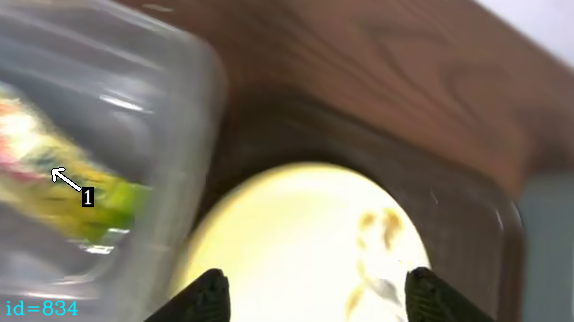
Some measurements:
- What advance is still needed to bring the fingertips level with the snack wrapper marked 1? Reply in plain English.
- 8.6 centimetres.
